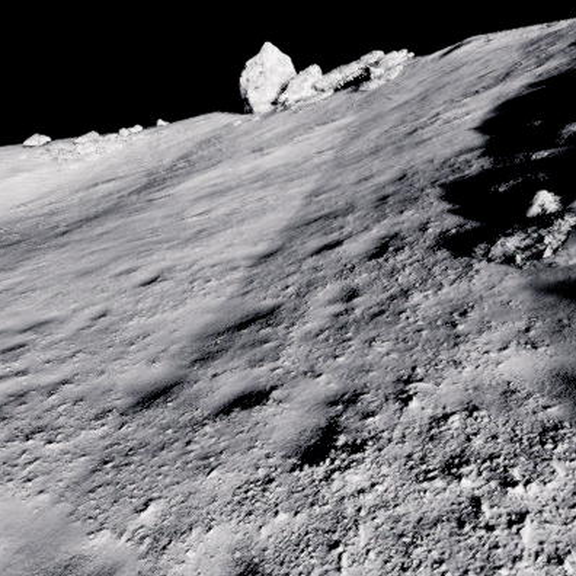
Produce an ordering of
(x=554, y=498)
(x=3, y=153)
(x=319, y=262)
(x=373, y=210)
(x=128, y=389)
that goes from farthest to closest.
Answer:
1. (x=3, y=153)
2. (x=373, y=210)
3. (x=319, y=262)
4. (x=128, y=389)
5. (x=554, y=498)

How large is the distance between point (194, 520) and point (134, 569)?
0.52 meters

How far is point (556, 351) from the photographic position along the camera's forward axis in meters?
4.33

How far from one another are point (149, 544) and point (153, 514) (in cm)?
27

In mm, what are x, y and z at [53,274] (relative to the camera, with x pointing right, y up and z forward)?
(-5462, 317, 10361)

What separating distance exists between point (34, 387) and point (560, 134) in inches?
369

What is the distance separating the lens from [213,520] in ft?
10.3

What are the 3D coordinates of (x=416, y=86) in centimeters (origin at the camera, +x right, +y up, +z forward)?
(443, 703, 1865)

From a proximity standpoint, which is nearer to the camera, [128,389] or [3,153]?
[128,389]

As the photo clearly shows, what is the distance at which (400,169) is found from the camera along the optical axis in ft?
37.6

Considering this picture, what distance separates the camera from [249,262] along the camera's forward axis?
8540mm

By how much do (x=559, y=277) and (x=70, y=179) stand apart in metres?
24.7

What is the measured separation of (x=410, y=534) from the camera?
287 centimetres

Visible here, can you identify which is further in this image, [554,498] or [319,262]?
[319,262]

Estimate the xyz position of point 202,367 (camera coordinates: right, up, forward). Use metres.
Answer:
(-1.02, -0.95, 5.36)

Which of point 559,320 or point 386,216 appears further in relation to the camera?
point 386,216

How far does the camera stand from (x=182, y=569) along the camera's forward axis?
281 cm

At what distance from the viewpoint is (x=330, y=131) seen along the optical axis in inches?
697

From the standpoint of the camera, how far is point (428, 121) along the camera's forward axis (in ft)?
48.2

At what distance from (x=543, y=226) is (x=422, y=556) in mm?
4601

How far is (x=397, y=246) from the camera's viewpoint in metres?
7.31

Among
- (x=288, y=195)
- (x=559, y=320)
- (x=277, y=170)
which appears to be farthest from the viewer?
(x=277, y=170)

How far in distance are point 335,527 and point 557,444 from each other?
1.68 meters
